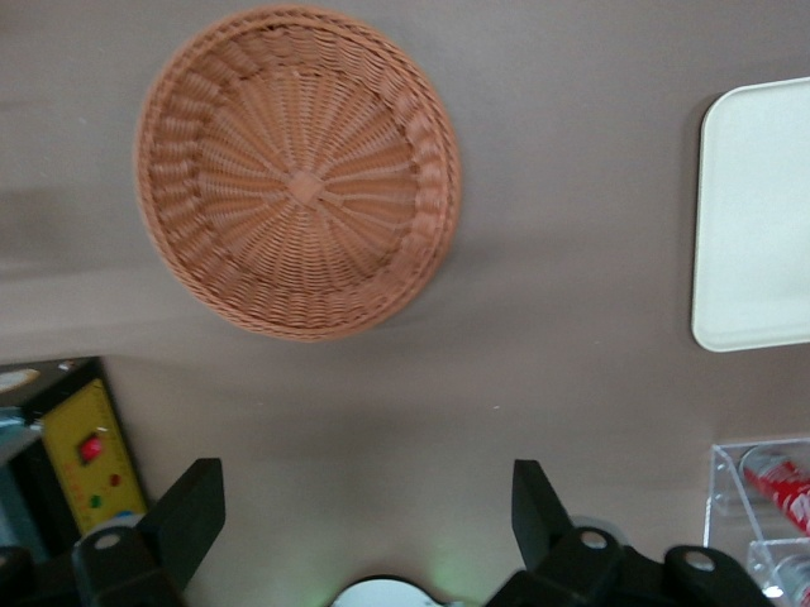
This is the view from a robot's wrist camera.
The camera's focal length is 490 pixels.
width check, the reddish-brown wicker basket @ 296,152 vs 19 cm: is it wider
yes

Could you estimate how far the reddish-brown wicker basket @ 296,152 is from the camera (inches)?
18.6 in

